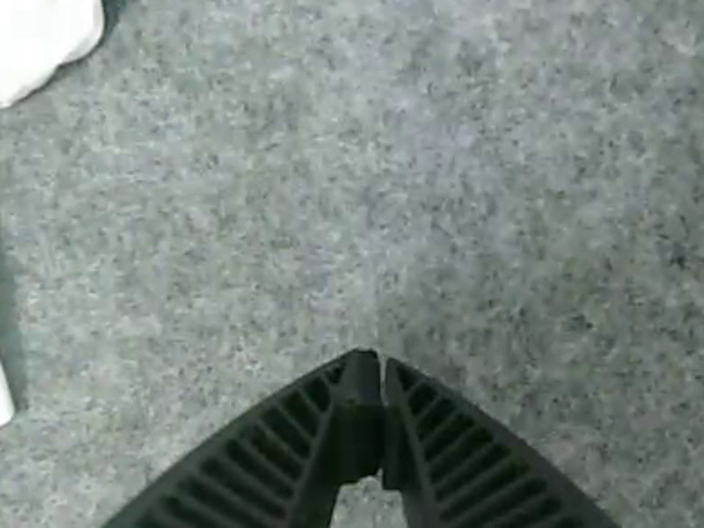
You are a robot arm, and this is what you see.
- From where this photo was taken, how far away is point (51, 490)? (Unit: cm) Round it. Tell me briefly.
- In this image, the depth of point (51, 490) is roughly 15 centimeters.
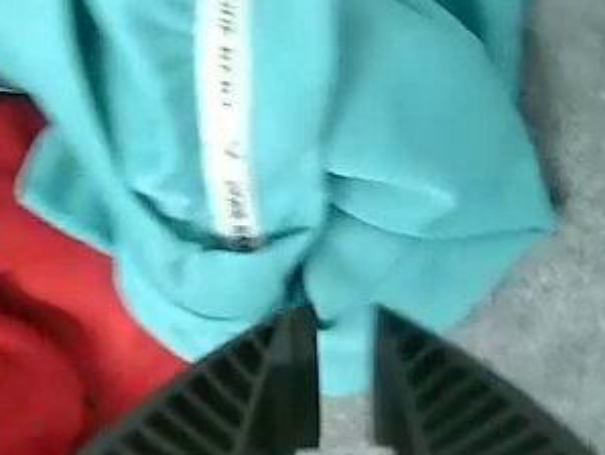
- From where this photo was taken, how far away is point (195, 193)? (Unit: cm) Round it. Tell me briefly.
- In this image, the depth of point (195, 193) is roughly 21 centimeters.
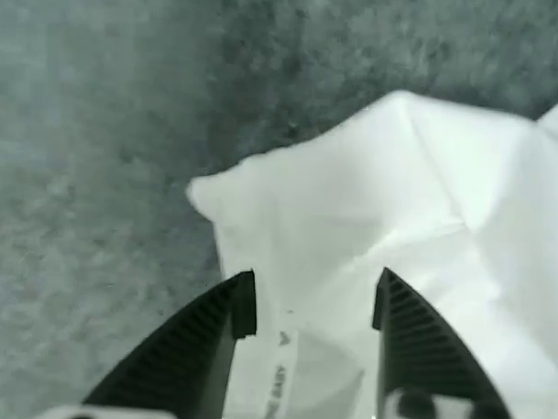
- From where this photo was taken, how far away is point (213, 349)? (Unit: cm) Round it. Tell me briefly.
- In this image, the depth of point (213, 349) is roughly 10 centimeters.
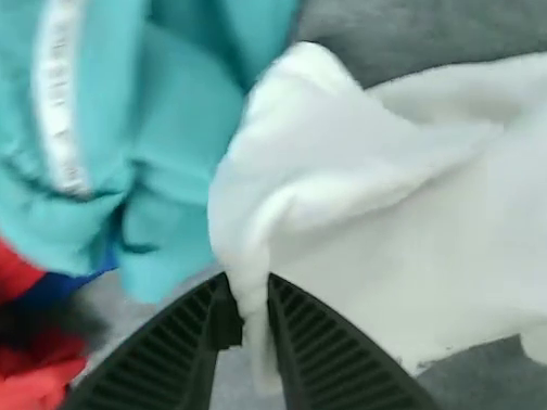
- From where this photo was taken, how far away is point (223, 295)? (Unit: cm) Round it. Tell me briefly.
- In this image, the depth of point (223, 295) is roughly 12 centimeters.
